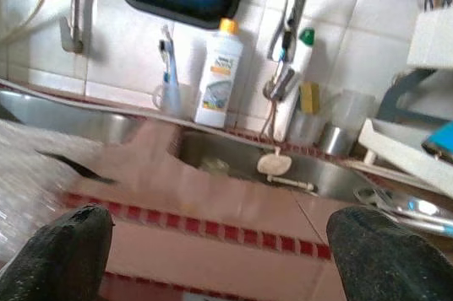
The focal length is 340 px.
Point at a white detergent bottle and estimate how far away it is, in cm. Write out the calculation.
Position in the image: (225, 46)
Endpoints: (205, 124), (231, 20)
Size in pixels = sqrt((231 - 205)**2 + (124 - 20)**2) = 107 px
Physical size ~ 22.5 cm
Distance = focal length * physical size / size in pixels = 340 * 22.5 / 107 = 71.5 cm
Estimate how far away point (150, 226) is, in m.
0.33
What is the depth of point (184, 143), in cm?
76.2
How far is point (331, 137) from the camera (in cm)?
80.1
